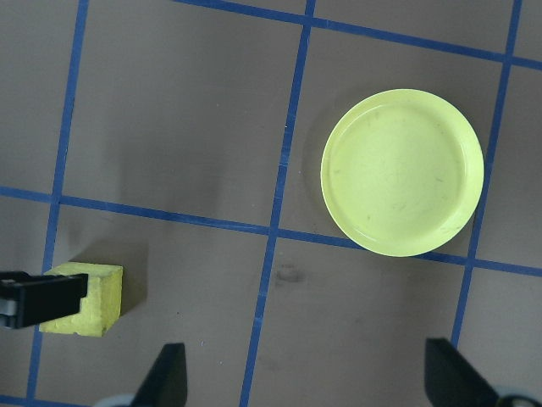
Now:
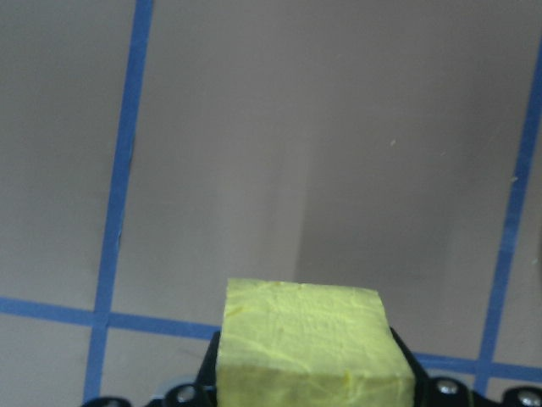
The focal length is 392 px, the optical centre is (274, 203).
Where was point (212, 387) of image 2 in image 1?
on the gripper
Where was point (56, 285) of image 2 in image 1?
[31, 179]
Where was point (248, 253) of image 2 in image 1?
[138, 163]
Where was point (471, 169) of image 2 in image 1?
[262, 119]
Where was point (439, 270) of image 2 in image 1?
[245, 175]
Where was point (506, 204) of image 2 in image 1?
[282, 139]
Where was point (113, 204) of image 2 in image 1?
[63, 134]
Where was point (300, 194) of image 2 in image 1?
[167, 131]
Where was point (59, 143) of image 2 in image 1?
[33, 100]
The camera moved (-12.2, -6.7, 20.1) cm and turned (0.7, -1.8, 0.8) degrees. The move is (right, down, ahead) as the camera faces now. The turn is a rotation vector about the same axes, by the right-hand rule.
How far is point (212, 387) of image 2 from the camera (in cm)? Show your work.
Same point in image 1: it moves with the camera, so can't triangulate
Depth by eye ≈ 11.1 cm
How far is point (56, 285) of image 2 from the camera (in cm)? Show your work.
Same point in image 1: (31, 179)
Lens distortion: small
Corrected for the turn = (31, 179) rotated by (-0.7, 1.8, -0.8) degrees = (48, 187)
Parallax in y = 187 − 285 = -98 px
Pixels from centre = 187 − 203 = -16 px
Depth = (focal length × move down − pixels from centre × move ahead) / parallax = (392 × (-6.7) − (-16) × 20.1) / (-98) = (-2626.4 − (-321.6)) / (-98) = -2304.8 / (-98) = 23.5 cm
